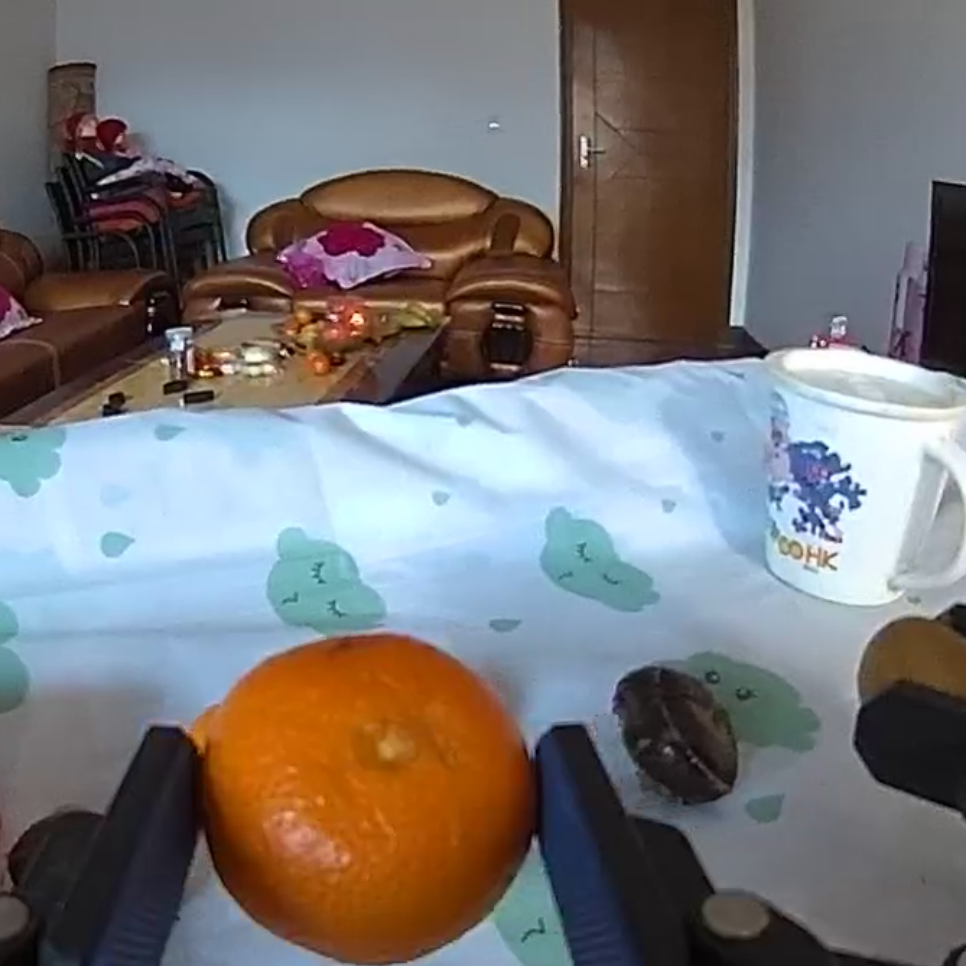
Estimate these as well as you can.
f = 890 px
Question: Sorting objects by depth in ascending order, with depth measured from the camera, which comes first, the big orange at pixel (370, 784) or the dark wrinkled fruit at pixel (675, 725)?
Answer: The big orange

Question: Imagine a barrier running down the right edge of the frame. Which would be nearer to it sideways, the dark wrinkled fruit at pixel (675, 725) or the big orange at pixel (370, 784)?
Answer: The dark wrinkled fruit

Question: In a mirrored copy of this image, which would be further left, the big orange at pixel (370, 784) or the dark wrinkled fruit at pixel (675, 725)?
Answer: The dark wrinkled fruit

